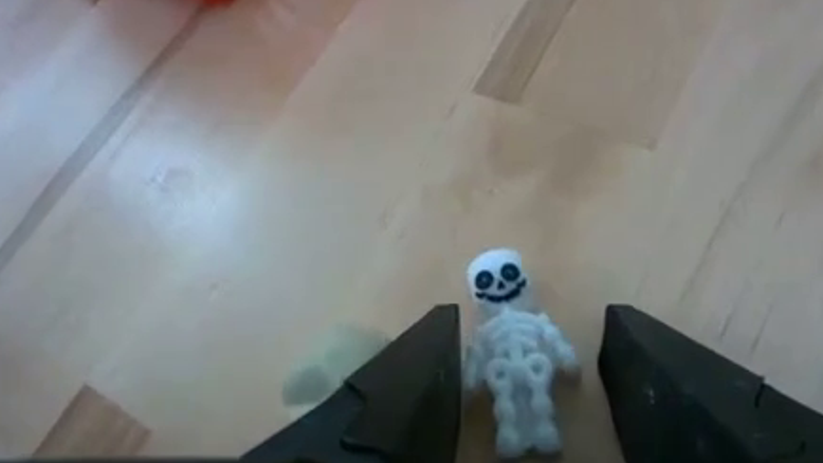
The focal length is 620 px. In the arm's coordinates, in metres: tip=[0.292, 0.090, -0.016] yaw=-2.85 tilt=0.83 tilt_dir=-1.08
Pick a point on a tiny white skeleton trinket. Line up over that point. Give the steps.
Tiny white skeleton trinket: pixel (514, 367)
Where the gripper would land: (538, 332)
Error right in the image ~ -0.003 m
Error up in the image ~ -0.009 m
Image right, in the arm's axes = (cos(yaw), sin(yaw)) = (cos(-2.85), sin(-2.85)) = (-0.958, -0.287)
Image up, in the arm's axes = (-sin(yaw), cos(yaw)) = (0.287, -0.958)
Move = error right * image right + error up * image up = -0.003 * (-0.958, -0.287) + (-0.009) * (0.287, -0.958) = (0.000, 0.009) m
New position = tip + move = (0.292, 0.090) + (0.000, 0.009) = (0.292, 0.099) m
Distance to move = sqrt(0.000**2 + 0.009**2) = 0.009 m
Lined up already (within 0.02 m)? 0.009 < 0.02, so yes
